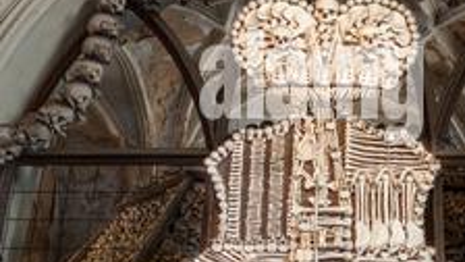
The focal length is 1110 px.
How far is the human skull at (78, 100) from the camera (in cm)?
367.8
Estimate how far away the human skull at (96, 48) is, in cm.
374.6
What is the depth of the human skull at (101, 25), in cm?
376.2
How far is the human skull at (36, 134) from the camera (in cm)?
360.5
